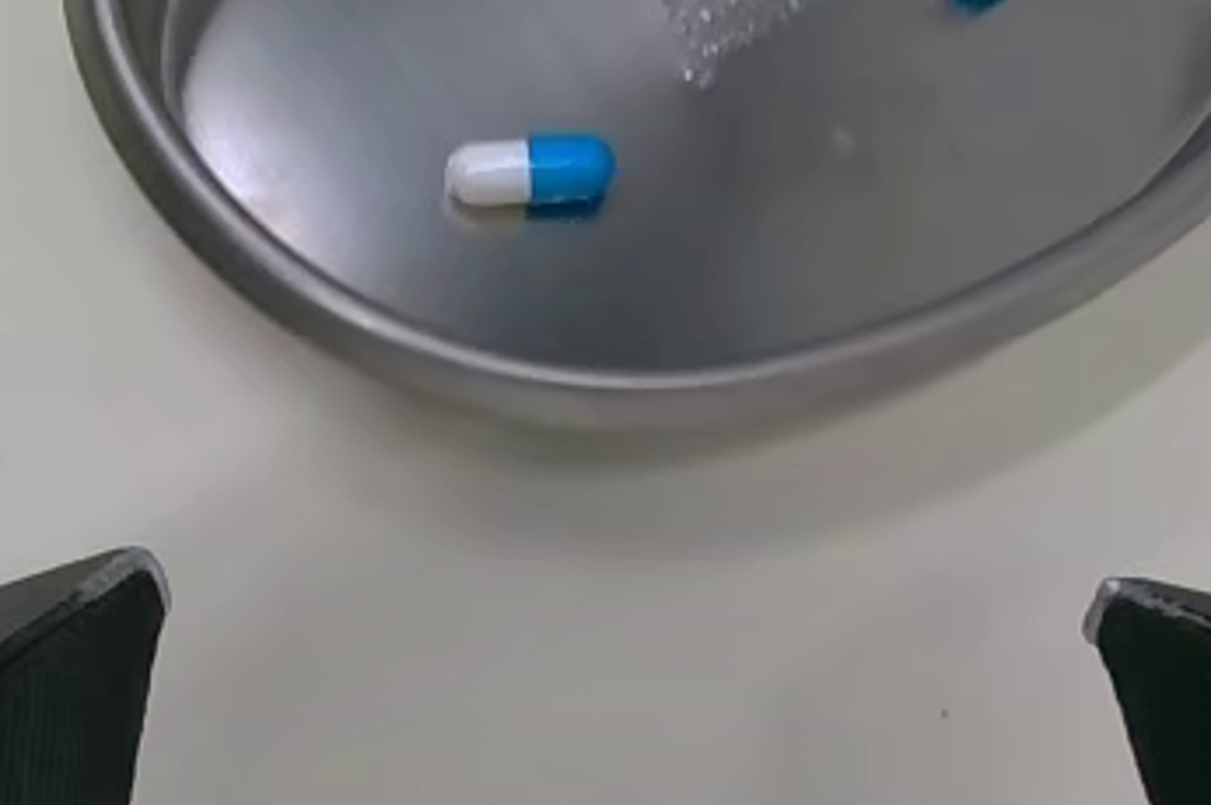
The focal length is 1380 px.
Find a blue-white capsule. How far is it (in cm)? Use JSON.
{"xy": [537, 169], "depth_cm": 16.9}
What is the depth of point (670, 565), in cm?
15.5
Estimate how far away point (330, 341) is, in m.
0.145
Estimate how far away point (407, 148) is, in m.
0.172
